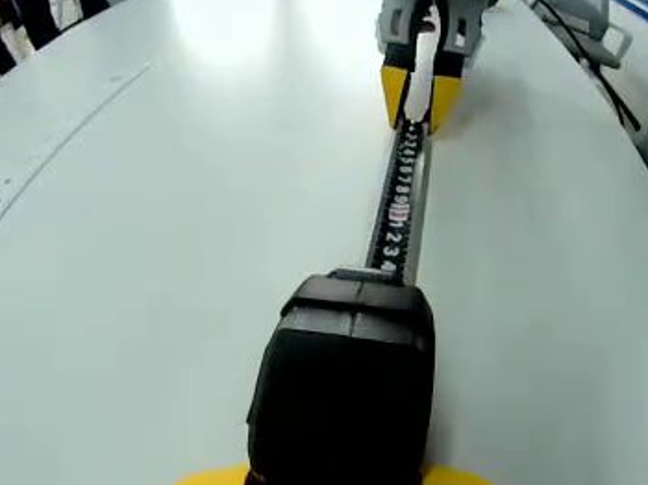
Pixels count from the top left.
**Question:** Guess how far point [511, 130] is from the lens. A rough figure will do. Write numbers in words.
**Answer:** thirty-one centimetres

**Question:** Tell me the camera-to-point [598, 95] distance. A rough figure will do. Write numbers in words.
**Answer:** thirty-eight centimetres

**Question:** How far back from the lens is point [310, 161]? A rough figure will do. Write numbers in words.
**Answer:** twenty-eight centimetres

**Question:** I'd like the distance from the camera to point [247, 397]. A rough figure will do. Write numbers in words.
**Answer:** seventeen centimetres

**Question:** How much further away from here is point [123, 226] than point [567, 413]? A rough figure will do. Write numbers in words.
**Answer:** ten centimetres

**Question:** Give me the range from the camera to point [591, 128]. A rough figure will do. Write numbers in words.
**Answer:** thirty-two centimetres

